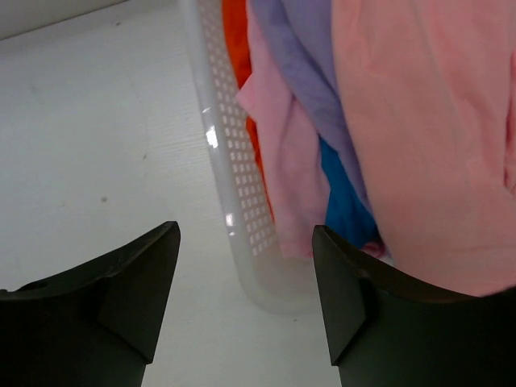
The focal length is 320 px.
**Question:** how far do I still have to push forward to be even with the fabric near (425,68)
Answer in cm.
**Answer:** approximately 12.3 centimetres

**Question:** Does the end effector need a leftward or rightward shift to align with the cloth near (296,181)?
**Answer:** right

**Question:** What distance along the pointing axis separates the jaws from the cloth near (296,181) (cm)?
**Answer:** approximately 10.7 centimetres

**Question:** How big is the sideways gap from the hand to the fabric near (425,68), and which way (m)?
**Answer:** 0.120 metres to the right

